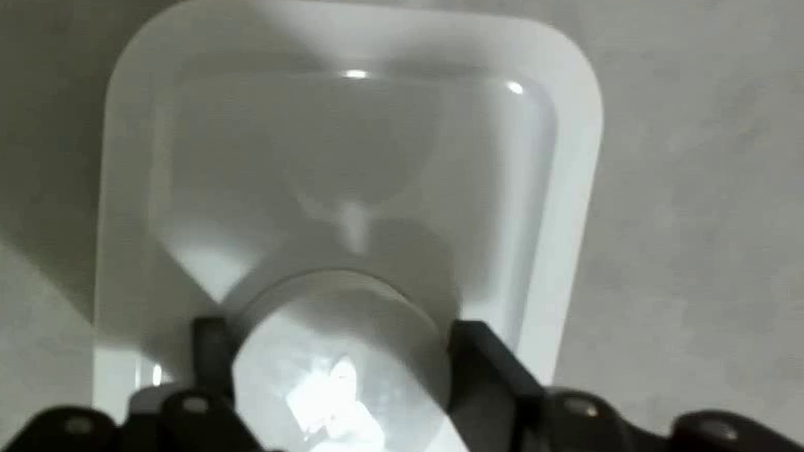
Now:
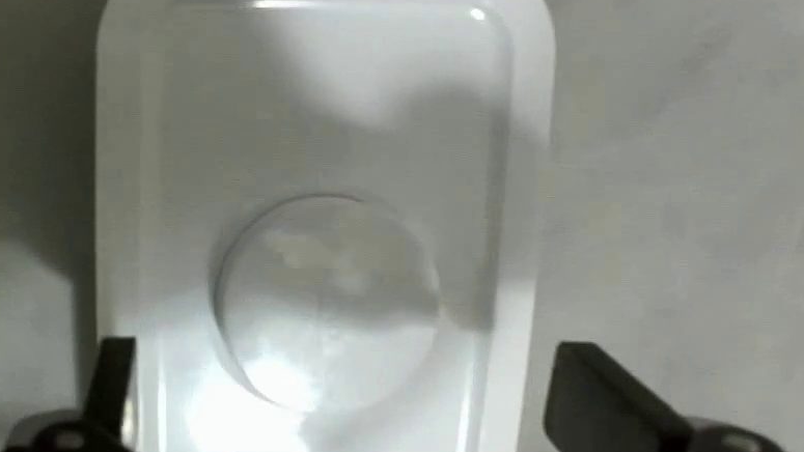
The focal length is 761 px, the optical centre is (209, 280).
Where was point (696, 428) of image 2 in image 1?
on the gripper
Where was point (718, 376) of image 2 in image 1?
out of view
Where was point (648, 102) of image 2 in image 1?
out of view
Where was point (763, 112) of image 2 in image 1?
out of view
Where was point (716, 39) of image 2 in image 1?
out of view
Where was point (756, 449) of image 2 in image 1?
on the gripper
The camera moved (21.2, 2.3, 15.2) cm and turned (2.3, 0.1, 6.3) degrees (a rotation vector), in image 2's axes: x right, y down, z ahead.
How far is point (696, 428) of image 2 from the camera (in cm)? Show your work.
In image 1: it moves with the camera, so can't triangulate
Estimated depth: about 12.1 cm
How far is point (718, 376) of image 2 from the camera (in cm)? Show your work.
In image 1: out of view, so can't triangulate
Estimated depth: about 24.4 cm
